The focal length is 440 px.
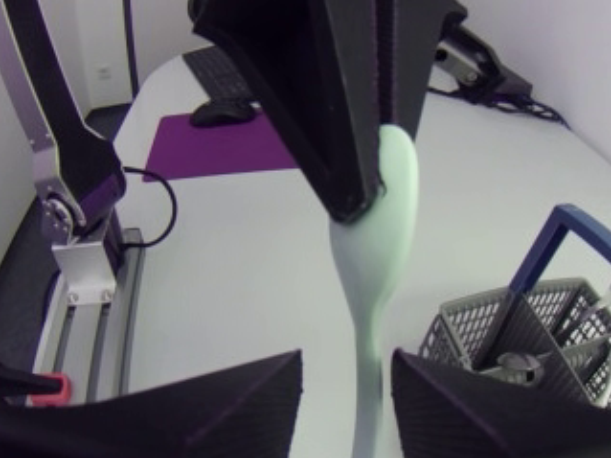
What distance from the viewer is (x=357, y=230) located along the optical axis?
3.27 inches

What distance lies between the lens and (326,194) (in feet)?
0.286

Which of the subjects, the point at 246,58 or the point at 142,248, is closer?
the point at 246,58

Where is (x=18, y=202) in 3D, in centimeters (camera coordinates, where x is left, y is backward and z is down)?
(135.2, -171.9, -13.7)

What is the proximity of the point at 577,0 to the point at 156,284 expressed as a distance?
104.2 cm

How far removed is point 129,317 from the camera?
0.412 meters

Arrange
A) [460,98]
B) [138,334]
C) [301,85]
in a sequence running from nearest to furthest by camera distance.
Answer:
[301,85] < [138,334] < [460,98]

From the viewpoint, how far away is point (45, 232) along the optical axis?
36.9cm

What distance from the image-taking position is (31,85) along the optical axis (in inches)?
11.86

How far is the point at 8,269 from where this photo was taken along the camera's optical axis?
5.059 ft

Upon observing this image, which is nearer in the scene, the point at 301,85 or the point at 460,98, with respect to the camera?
the point at 301,85

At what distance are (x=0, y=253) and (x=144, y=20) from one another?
1.619 m

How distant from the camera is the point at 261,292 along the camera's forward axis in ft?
1.537

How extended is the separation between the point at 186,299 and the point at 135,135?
0.449 metres

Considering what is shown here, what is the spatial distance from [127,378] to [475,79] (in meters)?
0.376

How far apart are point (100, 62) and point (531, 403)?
3006mm

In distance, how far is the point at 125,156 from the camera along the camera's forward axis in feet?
2.320

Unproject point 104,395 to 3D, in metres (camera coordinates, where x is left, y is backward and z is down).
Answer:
(0.172, -0.318, 0.136)

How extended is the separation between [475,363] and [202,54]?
1.092 m

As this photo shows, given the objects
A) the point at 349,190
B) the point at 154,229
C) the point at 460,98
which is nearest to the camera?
the point at 349,190

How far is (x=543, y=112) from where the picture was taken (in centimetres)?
92.0

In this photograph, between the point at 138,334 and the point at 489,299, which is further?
the point at 138,334

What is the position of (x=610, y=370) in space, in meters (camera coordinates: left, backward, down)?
(-0.231, -0.261, 0.108)
